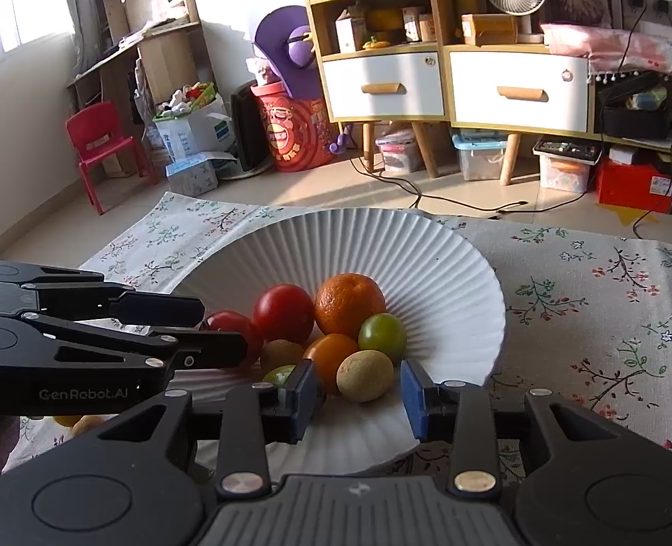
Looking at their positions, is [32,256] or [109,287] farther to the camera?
[32,256]

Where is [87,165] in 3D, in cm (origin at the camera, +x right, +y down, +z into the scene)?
(-114.7, -48.9, 149.9)

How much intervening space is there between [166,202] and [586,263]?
0.497m

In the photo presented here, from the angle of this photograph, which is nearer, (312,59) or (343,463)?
(343,463)

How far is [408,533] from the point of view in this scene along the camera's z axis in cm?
4.4

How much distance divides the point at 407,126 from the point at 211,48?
1054 mm

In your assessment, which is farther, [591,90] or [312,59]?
[312,59]

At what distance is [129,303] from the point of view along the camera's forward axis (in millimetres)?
185

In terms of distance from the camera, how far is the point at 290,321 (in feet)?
0.724

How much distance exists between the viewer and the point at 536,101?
810 millimetres

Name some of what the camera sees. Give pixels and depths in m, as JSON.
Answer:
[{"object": "white ribbed plate", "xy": [441, 276], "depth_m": 0.228}, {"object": "tan round fruit", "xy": [364, 375], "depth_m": 0.173}]

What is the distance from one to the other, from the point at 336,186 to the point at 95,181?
5.772ft

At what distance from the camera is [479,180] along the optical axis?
107.3 centimetres

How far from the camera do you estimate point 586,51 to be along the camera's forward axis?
2.182 ft

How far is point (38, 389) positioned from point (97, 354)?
28 millimetres

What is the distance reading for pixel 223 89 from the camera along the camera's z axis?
64.03 inches

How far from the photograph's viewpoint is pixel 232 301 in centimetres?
25.9

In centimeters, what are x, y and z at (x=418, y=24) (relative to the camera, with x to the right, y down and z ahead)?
(22.7, -71.7, 95.5)
